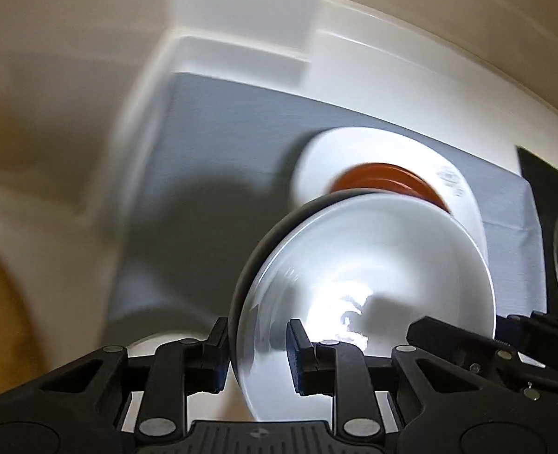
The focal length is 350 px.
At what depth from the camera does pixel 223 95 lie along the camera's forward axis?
0.347m

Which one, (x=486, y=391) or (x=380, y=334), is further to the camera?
(x=380, y=334)

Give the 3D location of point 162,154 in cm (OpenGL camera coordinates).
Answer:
(-10.9, 6.8, -31.2)

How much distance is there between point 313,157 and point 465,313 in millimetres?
201

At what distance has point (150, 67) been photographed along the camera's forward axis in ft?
0.999

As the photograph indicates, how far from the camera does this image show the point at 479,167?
40.4cm

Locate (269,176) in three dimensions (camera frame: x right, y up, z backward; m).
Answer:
(-0.009, 0.047, -0.330)

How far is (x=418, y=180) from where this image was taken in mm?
344

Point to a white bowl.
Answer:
[361,268]

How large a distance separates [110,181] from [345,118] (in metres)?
0.252

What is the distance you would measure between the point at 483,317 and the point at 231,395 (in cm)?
20.1

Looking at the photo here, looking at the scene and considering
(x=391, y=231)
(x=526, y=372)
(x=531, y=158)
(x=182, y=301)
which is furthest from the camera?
(x=531, y=158)

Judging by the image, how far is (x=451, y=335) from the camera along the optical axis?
5.46 inches

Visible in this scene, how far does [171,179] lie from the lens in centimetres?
30.7

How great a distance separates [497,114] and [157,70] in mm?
502

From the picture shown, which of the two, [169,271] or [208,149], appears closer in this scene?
[169,271]

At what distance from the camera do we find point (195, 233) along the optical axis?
0.297 m

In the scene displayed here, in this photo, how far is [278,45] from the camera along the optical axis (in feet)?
1.103

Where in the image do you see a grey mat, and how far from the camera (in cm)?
(217, 142), 32.8 cm
